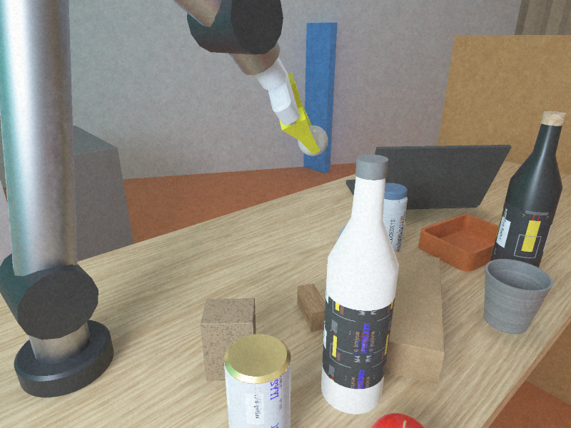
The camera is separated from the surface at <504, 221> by six hundred ninety-three millimetres.
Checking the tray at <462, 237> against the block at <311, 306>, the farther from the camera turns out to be the tray.
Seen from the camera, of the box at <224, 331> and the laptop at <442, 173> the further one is the laptop.
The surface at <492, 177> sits nine hundred seventy-one millimetres from the camera.
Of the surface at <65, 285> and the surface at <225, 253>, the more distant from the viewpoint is the surface at <225, 253>.
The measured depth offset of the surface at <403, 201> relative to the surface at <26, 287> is three hundred twenty-four millimetres.
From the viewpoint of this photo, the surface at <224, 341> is four hundred ninety-six millimetres away.
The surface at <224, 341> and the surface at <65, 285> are one hundred ninety-five millimetres apart.
